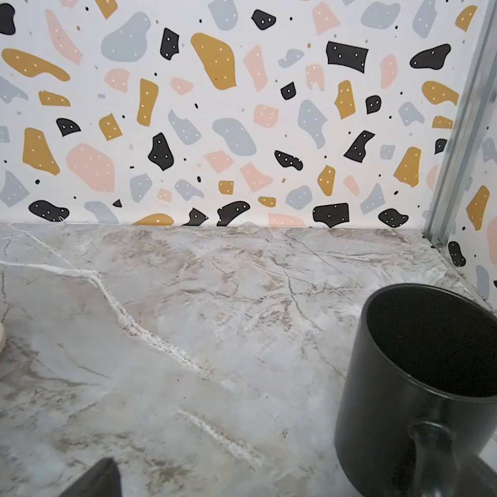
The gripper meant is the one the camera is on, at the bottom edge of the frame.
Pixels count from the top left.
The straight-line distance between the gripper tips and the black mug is 0.161m.
